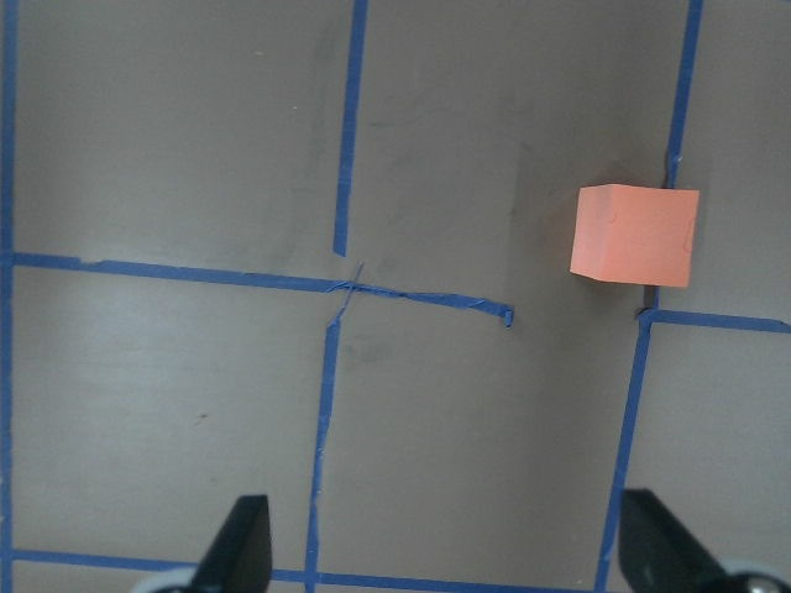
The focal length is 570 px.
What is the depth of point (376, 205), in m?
0.422
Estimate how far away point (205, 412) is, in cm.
44.2
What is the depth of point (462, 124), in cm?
41.5
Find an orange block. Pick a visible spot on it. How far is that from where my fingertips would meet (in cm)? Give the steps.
Where the fingertips would meet: pixel (440, 505), depth ~ 16.0 cm
Orange block: pixel (635, 231), depth ~ 37.1 cm
Ahead = object depth - fingertip depth = 37.1 - 16.0 = 21.1 cm
Right of the fingertips ~ 14.2 cm
Down from the fingertips ~ -10.1 cm
Distance = sqrt(ahead**2 + right**2 + down**2) = sqrt(21.1**2 + 14.2**2 + (-10.1)**2) = 27.4 cm
